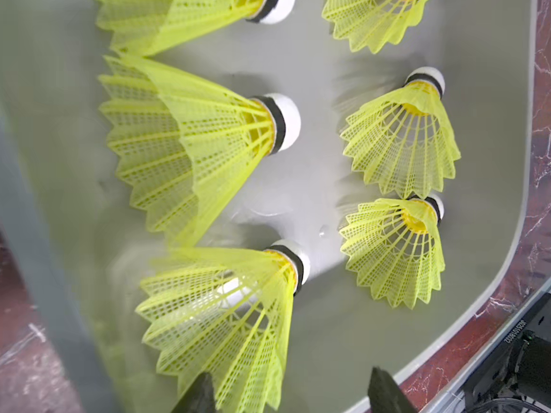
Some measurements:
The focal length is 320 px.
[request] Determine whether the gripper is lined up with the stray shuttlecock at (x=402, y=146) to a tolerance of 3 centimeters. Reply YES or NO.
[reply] NO
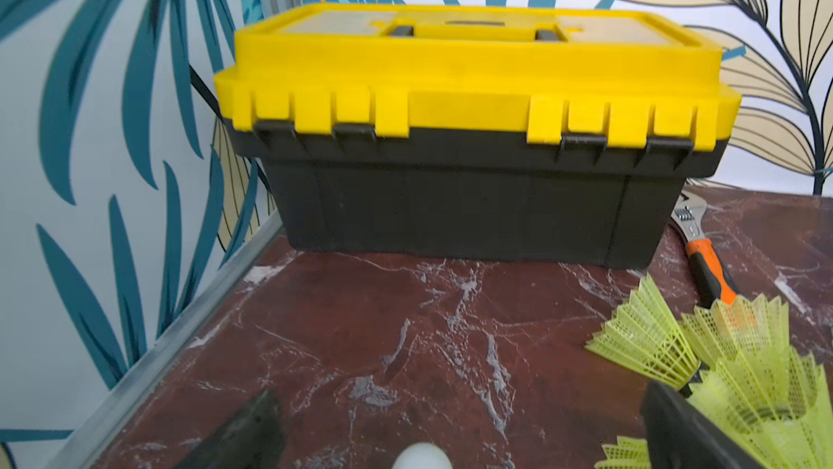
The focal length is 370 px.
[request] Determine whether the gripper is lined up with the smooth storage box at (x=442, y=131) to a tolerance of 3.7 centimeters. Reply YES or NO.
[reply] YES
